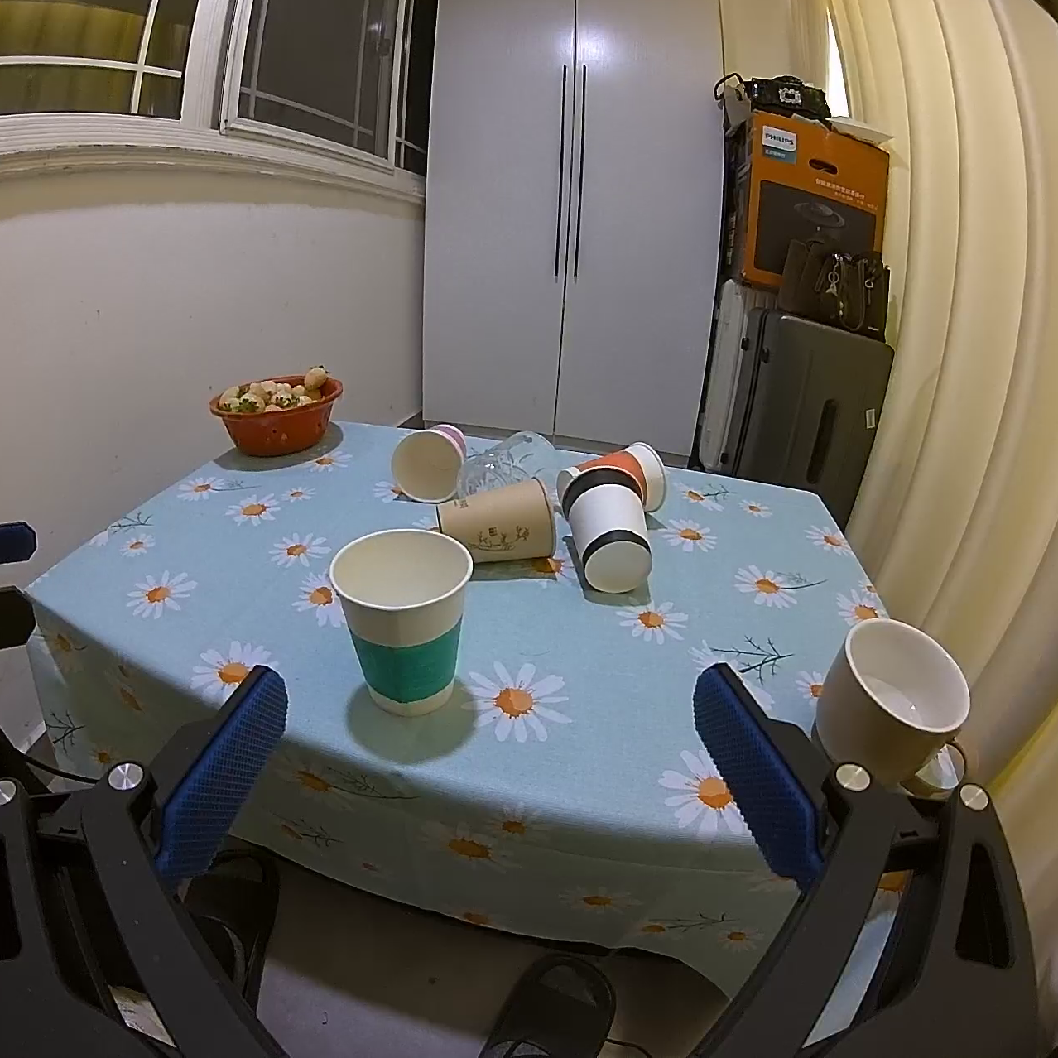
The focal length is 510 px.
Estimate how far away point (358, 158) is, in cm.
110.7
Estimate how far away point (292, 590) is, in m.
0.38
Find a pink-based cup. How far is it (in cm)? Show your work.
Pixel: (429, 463)
Edge pixels: (391, 464), (464, 464)
Span in the image = 464 - 391 = 73 px
True span ≈ 7.5 cm
Depth = focal length * true span / span in the image = 510 * 7.5 / 73 = 52.4 cm
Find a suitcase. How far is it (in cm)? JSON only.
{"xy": [808, 413], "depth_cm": 104.5}
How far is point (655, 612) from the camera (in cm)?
37.7
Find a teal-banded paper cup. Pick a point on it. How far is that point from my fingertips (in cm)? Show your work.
Where the fingertips would meet: pixel (490, 672), depth ≈ 12.9 cm
Teal-banded paper cup: pixel (404, 620), depth ≈ 23.9 cm
Forward = object depth - fingertip depth = 23.9 - 12.9 = 11.0 cm
Right of the fingertips ≈ -4.0 cm
Down from the fingertips ≈ 0.6 cm
Distance = sqrt(forward^2 + right^2 + down^2) = sqrt(11.0^2 + (-4.0)^2 + 0.6^2) = 11.7 cm
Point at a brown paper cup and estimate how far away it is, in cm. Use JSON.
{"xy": [502, 525], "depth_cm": 39.4}
